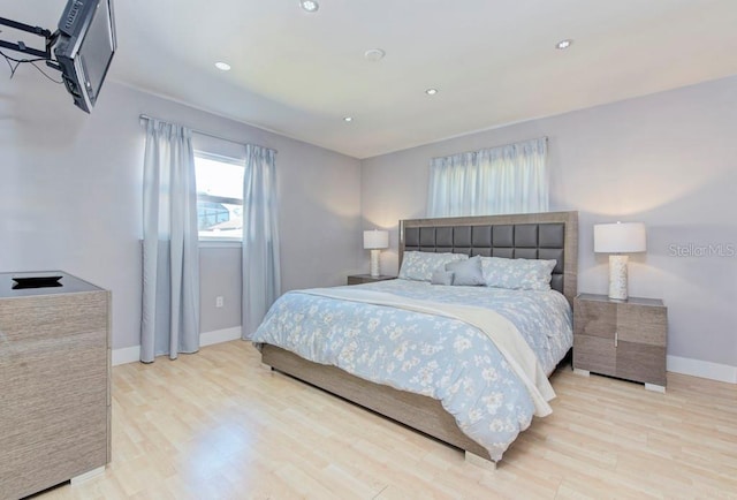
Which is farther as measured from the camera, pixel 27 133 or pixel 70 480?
pixel 27 133

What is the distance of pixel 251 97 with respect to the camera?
10.8 ft

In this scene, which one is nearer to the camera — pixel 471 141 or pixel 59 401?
pixel 59 401

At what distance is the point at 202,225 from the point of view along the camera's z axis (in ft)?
12.2

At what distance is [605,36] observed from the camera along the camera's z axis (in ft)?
7.39

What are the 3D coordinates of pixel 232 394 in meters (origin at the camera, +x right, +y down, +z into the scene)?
(-1.02, 1.08, 2.52)

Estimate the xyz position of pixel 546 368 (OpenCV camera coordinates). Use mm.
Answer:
(1225, 813, 2314)

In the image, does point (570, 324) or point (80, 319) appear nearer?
point (80, 319)

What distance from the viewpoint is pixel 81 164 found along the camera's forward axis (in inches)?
113

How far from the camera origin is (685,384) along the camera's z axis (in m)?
2.74

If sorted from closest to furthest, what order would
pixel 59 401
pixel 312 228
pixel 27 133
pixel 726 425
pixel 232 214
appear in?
1. pixel 59 401
2. pixel 726 425
3. pixel 27 133
4. pixel 232 214
5. pixel 312 228

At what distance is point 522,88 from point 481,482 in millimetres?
3044

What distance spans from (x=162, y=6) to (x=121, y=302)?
2.46 meters

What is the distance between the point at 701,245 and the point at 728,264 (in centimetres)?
22

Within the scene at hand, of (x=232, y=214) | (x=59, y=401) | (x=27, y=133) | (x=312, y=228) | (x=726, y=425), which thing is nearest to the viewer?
(x=59, y=401)

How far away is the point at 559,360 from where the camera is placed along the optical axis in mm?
2639

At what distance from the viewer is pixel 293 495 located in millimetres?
1494

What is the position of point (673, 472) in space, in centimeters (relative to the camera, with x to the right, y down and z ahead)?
(149, 109, 165)

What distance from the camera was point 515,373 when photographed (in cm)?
175

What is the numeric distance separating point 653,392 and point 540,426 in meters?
1.26

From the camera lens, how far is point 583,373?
9.66ft

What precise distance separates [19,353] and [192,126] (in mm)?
2821

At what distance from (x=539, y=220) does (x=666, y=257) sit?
3.59ft
